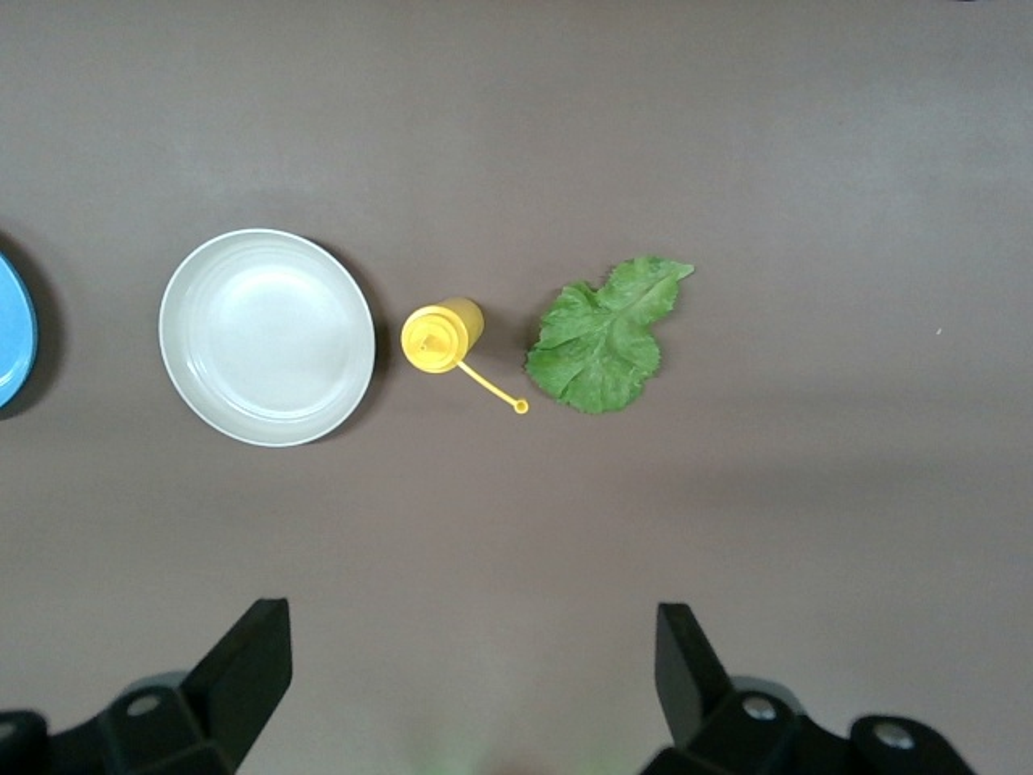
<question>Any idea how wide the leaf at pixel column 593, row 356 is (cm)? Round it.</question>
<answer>That'd be about 10 centimetres.</answer>
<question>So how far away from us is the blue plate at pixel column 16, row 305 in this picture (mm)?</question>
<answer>Around 577 millimetres.</answer>
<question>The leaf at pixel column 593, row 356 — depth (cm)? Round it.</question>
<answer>Looks like 58 centimetres.</answer>
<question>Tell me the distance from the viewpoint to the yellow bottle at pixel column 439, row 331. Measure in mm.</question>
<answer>435 millimetres, roughly.</answer>
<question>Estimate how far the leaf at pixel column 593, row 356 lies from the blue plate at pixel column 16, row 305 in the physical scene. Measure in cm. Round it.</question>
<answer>About 54 centimetres, straight-line.</answer>
